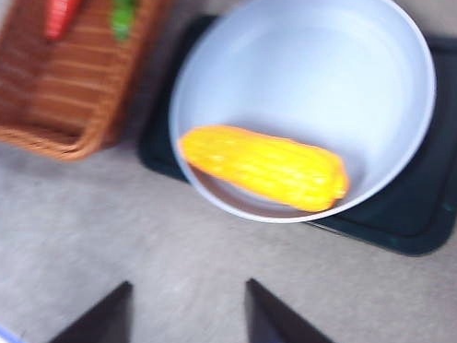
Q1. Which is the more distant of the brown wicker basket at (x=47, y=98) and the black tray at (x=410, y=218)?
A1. The brown wicker basket

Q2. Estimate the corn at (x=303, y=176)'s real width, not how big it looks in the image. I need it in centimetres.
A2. Approx. 4.2 centimetres

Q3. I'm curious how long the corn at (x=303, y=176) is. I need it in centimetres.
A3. Approx. 13.3 centimetres

